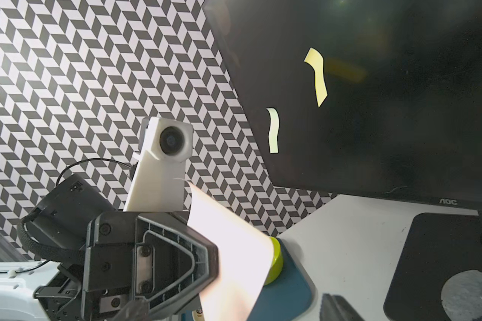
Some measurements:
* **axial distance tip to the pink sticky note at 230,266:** 0.032m
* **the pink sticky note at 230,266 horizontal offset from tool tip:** right: 0.004m
